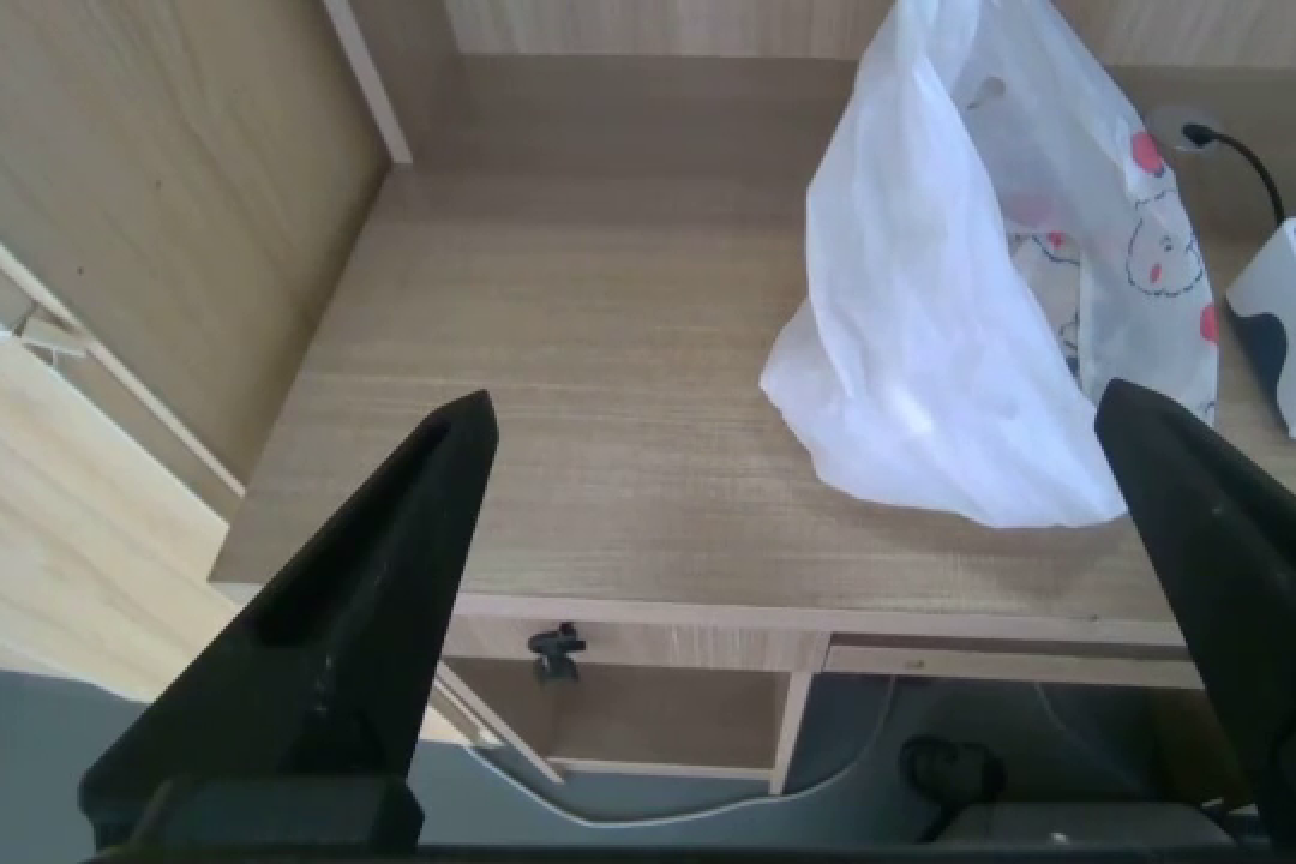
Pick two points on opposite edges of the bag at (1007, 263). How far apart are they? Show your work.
Actual span: about 21.6 cm
Edges: (807, 214), (1213, 315)
Apparent span = sqrt((1213 - 807)^2 + (315 - 214)^2) = 418 px
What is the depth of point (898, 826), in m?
0.97
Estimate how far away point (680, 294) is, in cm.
49.0
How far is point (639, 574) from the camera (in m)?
0.39
